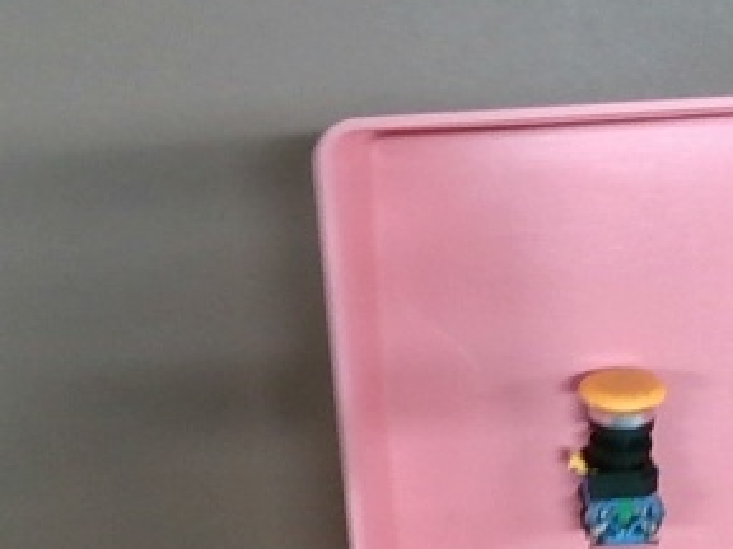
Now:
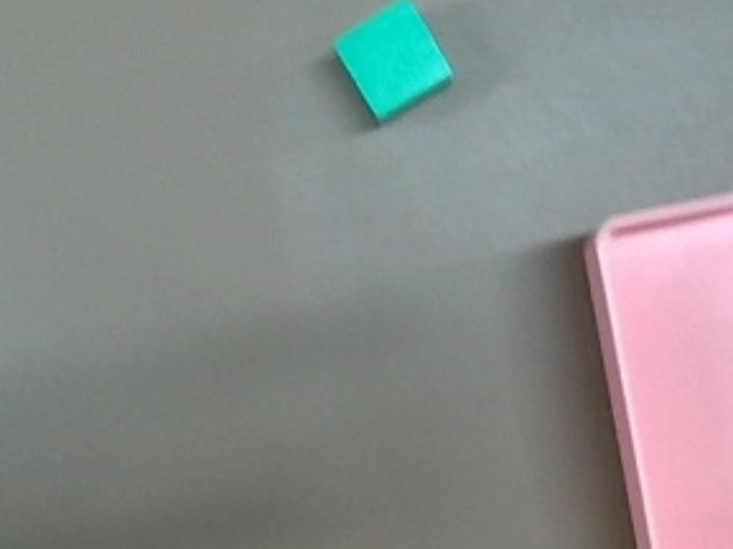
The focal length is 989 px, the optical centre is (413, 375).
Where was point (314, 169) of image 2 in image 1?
out of view
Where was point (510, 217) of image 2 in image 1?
[269, 87]
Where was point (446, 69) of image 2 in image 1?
out of view
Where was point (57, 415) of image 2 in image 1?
out of view
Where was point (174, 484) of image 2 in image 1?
out of view
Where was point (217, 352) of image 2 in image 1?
out of view
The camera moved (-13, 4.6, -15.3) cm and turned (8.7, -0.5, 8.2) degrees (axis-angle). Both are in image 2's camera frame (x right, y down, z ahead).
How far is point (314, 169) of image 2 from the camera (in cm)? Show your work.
Same point in image 1: out of view, so can't triangulate
Depth ≈ 59.3 cm
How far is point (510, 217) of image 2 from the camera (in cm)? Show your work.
Same point in image 1: (269, 87)
Lens distortion: small
Corrected for the turn = (269, 87) rotated by (-8.7, 0.5, -8.2) degrees = (254, 266)
Parallax in x = 254 − 510 = -256 px
Pixels from centre = 254 − 413 = -159 px
Depth = (focal length × move right − pixels from centre × move ahead) / parallax = (989 × (-13) − (-159) × (-15.3)) / (-256) = (-12857 − 2432.7) / (-256) = -15289.7 / (-256) = 59.7 cm
